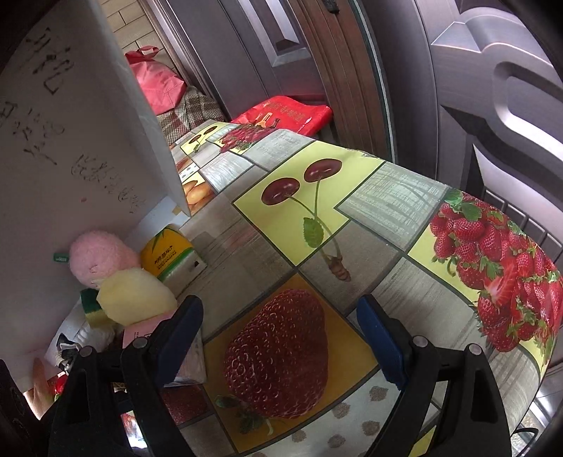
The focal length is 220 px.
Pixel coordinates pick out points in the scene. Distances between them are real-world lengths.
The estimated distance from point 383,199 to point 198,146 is 42 cm.
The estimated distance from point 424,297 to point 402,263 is 3 cm.
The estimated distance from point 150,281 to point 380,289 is 15 cm.
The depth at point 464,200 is 12 cm.
